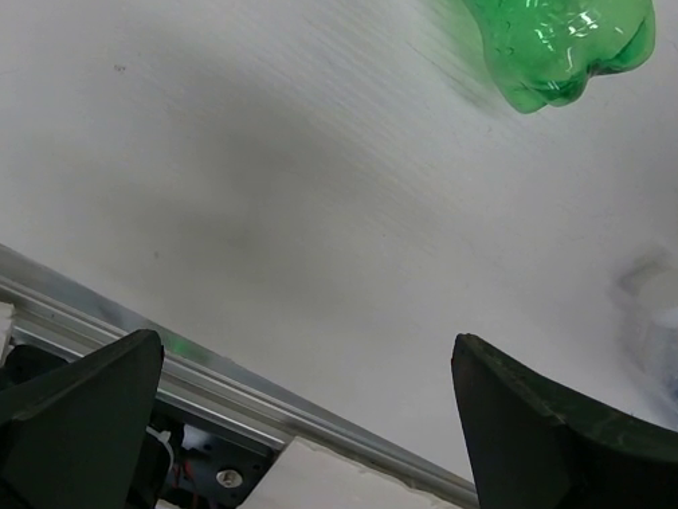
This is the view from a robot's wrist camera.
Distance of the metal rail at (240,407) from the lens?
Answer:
0.378 m
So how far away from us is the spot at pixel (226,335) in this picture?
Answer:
0.340 m
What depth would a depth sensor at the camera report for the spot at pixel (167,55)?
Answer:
0.263 m
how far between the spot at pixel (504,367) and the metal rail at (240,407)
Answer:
0.298 m
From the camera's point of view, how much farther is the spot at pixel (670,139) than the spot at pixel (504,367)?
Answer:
0.165 m
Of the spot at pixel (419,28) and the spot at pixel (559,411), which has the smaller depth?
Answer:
the spot at pixel (559,411)
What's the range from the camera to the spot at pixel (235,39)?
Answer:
0.259 m
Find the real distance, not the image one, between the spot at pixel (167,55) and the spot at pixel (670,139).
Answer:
0.260 m
